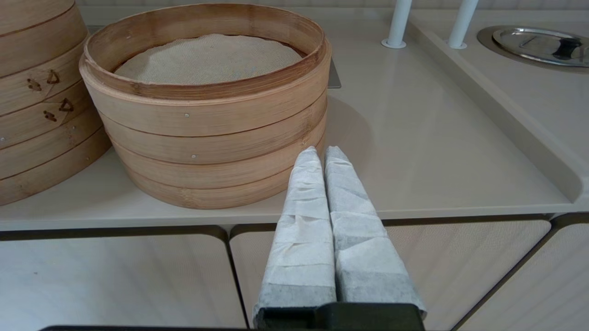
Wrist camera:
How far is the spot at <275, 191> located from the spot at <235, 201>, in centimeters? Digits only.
4.6
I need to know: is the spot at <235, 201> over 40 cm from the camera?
no
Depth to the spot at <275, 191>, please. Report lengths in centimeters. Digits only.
33.4
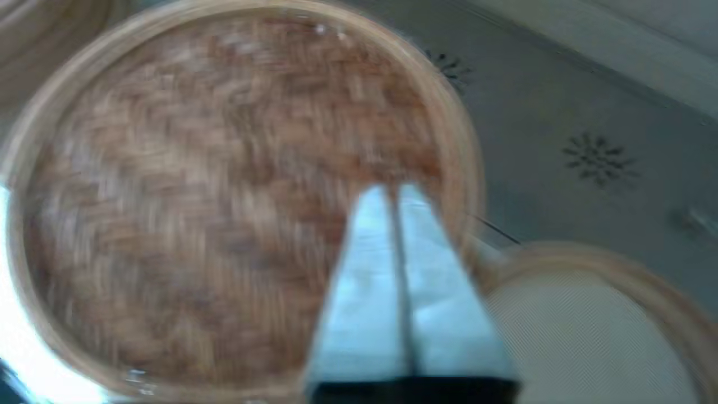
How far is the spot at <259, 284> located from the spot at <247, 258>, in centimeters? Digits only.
1.2
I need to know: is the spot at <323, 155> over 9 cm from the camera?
yes
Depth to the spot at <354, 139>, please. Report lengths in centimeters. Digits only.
16.9
